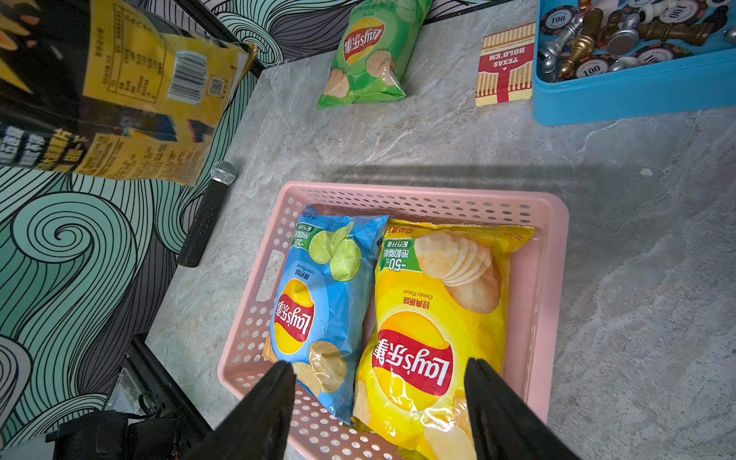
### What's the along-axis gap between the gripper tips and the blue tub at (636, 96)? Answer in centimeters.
~19.8 cm.

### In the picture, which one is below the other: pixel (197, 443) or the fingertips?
Pixel (197, 443).

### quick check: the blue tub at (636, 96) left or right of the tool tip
Right.

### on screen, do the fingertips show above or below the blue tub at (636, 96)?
Below.

